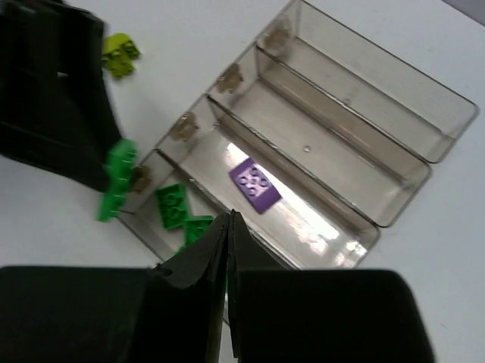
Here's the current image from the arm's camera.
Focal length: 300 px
width of the purple lego at (250, 179) (cm) = 3
the green lego at (170, 197) overall length (cm) = 5
the purple lego at (250, 179) tip-to-tip length (cm) = 6
the green lego at (170, 197) grip opening (cm) = 3
